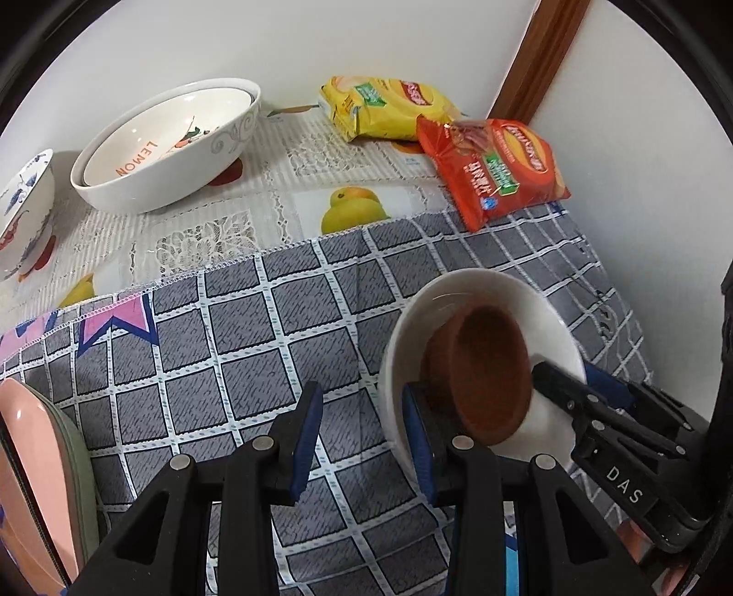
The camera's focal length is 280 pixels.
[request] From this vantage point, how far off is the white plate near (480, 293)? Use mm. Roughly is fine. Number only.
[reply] 142
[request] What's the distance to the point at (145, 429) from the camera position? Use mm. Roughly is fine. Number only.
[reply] 124
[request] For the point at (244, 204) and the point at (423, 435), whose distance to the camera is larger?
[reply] point at (244, 204)
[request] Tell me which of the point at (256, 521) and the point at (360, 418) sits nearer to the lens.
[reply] point at (256, 521)
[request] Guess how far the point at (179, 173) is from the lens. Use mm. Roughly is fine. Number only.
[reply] 149
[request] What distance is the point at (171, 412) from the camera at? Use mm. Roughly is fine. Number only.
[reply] 133
